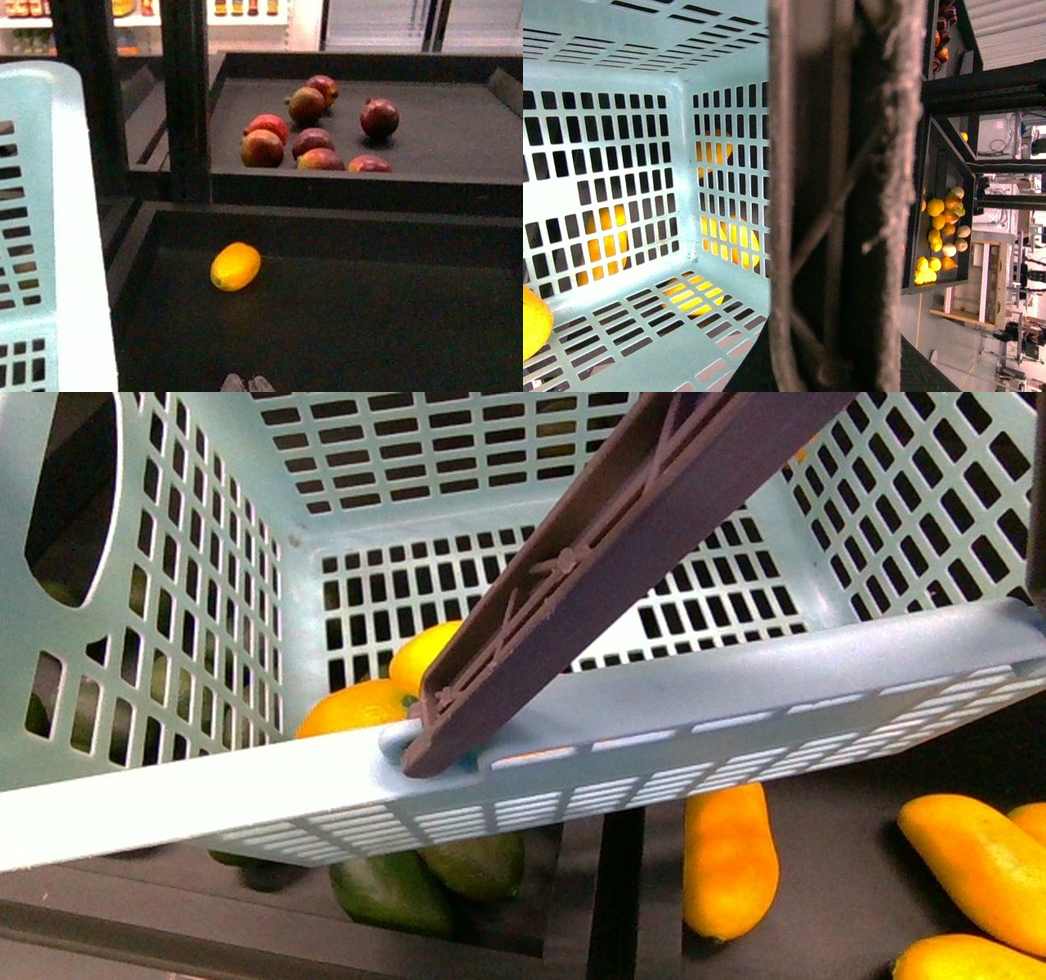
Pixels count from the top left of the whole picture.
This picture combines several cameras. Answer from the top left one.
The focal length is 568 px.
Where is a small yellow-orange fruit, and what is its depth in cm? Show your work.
Pixel: (234, 266)
Opposite edges: (219, 252), (250, 281)
Apparent size = √((250 − 219)² + (281 − 252)²) = 42 px
Physical size ≈ 6.1 cm
Depth = focal length × physical size ÷ apparent size = 568 × 6.1 ÷ 42 = 82.5 cm
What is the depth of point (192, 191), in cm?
87.0
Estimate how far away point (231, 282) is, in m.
0.775
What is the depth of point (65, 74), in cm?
33.6
